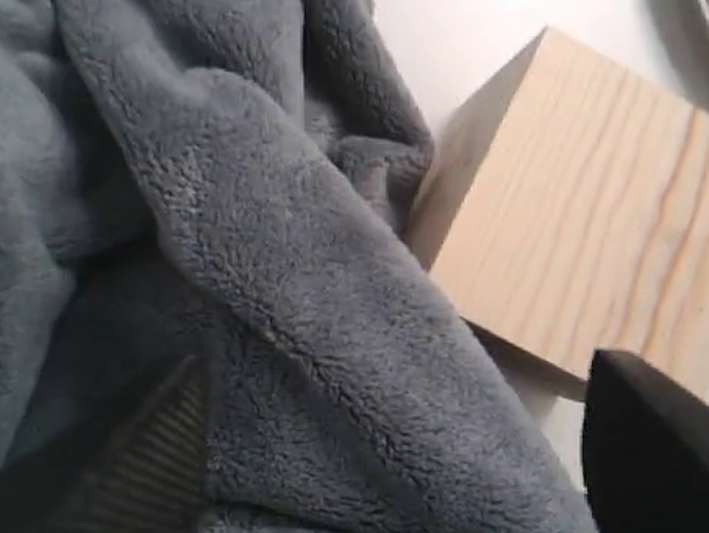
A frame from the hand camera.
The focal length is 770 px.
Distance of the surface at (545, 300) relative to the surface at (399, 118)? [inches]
3
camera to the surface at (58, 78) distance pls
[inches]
8
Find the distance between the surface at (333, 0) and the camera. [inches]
9
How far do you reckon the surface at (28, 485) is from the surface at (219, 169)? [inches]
5
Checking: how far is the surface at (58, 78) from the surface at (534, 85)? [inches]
5
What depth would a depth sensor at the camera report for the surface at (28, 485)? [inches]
3
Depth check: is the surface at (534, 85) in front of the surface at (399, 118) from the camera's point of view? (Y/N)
Y.
